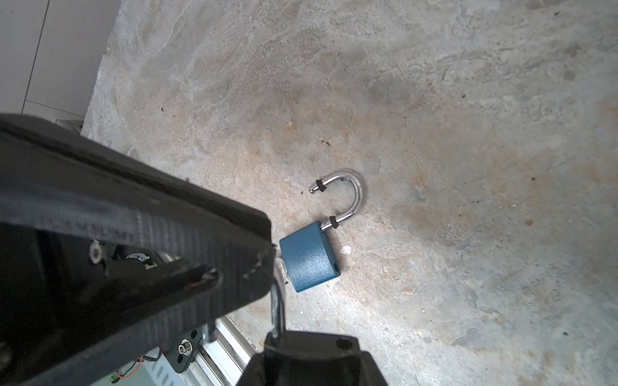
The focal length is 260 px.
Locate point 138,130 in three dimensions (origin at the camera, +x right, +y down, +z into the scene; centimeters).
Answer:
(-21.3, -7.1, 33.3)

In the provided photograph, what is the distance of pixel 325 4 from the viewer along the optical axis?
235mm

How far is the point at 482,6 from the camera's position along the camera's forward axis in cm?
18.5

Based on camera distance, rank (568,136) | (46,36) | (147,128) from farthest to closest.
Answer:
(46,36) → (147,128) → (568,136)

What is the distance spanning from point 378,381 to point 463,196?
0.14m

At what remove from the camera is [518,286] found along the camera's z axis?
0.531 ft

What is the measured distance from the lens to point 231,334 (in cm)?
25.1

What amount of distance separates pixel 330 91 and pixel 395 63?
0.05 meters

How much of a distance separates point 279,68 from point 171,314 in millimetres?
227

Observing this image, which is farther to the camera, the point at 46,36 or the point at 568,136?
the point at 46,36

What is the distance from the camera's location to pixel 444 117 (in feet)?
0.62

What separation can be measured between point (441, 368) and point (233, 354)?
0.610ft

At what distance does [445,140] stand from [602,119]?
0.252 ft

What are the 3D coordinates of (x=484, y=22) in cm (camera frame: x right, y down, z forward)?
(11.3, -10.2, 18.3)

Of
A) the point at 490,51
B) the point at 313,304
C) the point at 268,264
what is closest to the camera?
the point at 268,264

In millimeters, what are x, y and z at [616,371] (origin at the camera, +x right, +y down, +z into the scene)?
(170, 92, 140)

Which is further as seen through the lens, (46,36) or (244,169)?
(46,36)

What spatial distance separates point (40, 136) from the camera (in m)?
0.06

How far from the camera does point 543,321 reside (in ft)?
0.51

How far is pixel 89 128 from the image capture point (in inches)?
15.07

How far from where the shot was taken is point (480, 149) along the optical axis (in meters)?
0.18

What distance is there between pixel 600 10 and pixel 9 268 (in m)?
0.27

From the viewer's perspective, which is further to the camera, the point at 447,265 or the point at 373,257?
the point at 373,257
